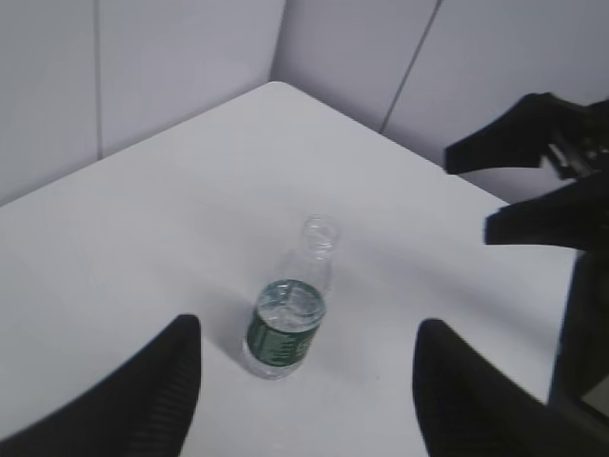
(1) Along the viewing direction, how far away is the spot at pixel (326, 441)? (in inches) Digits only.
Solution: 15.9
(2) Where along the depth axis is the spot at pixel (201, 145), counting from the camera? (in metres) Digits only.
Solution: 0.676
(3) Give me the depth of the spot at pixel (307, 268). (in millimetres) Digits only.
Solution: 371
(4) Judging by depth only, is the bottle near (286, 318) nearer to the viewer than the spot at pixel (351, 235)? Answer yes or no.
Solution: Yes.
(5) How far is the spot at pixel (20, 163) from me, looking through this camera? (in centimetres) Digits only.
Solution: 51.8
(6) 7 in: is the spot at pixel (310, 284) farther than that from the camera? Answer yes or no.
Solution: Yes.
